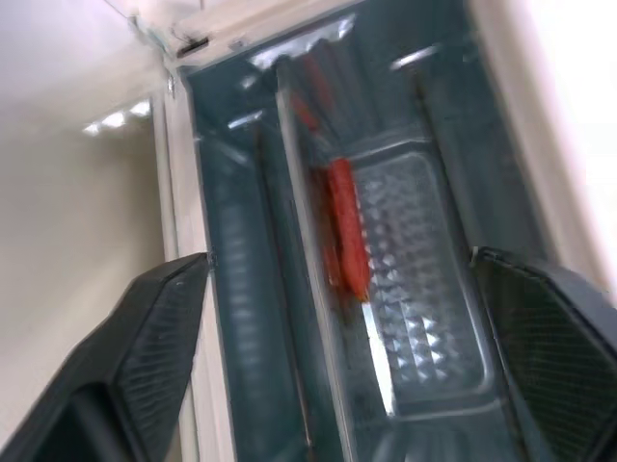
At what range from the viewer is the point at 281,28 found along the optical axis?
22.5cm

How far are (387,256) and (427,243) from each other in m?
0.040

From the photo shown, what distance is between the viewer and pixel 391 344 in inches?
14.11

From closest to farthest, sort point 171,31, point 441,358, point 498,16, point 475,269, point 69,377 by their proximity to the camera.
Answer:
point 69,377 < point 475,269 < point 498,16 < point 171,31 < point 441,358

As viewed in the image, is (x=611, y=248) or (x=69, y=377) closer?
(x=69, y=377)

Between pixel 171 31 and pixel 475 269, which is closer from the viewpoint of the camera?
pixel 475 269

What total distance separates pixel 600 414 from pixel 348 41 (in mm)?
234

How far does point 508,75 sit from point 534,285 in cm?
11.5

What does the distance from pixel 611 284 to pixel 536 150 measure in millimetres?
54

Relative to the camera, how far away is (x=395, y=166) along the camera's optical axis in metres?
0.376

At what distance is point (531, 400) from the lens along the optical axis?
75 mm

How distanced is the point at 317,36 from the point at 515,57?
12.2cm

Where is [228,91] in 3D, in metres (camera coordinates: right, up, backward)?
(-0.050, 0.094, -0.256)

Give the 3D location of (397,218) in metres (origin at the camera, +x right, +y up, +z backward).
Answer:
(0.092, 0.012, -0.371)

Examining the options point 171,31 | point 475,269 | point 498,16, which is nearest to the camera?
point 475,269

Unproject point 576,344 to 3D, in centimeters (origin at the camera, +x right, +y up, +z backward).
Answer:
(4.6, -1.9, -6.3)

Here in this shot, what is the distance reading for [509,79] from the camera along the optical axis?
15.3 centimetres

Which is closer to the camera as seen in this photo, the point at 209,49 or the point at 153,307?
the point at 153,307

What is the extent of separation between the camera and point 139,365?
61 mm

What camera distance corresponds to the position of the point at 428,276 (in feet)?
1.180

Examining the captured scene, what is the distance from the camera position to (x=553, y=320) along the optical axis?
6.8cm

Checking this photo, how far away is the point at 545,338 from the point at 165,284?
0.238ft

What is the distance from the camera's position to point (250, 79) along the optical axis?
0.825 ft
